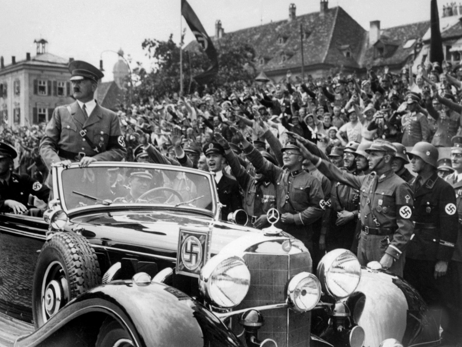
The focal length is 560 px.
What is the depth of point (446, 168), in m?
6.758
